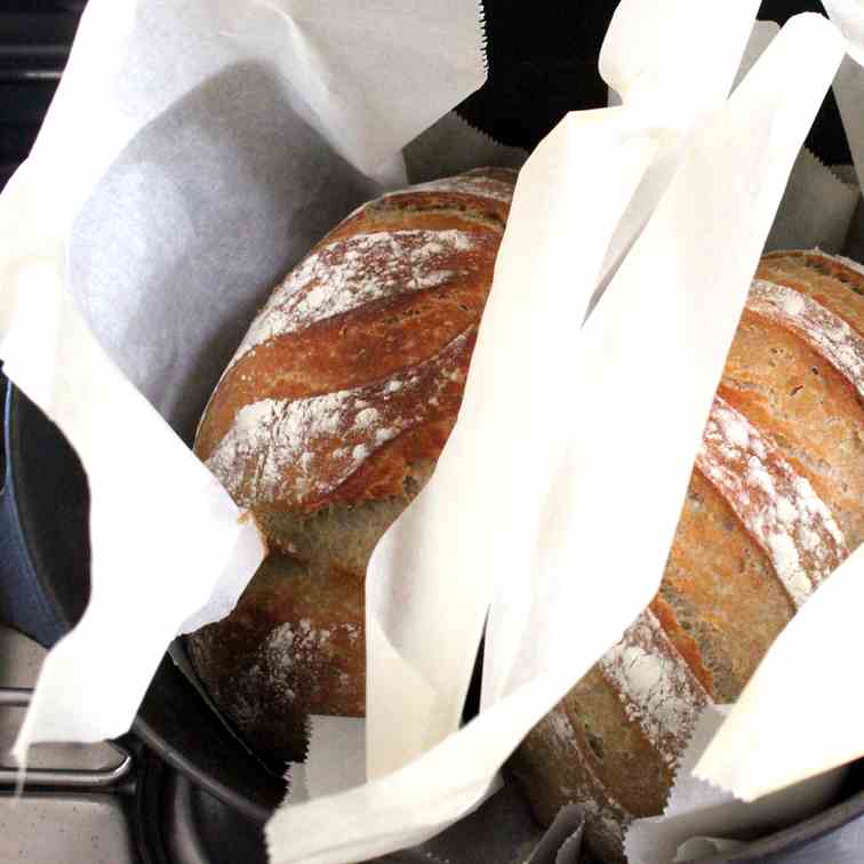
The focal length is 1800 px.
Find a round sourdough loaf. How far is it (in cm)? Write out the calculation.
Pixel: (338, 439)
Edges: (242, 732), (430, 183)
Apparent size = √((430 − 242)² + (732 − 183)²) = 580 px
Real size ≈ 21.0 cm
Distance from the camera = focal length × real size ÷ apparent size = 1800 × 21.0 ÷ 580 = 65.2 cm
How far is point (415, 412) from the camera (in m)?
0.636
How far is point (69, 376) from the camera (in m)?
0.564
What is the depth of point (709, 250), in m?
0.568
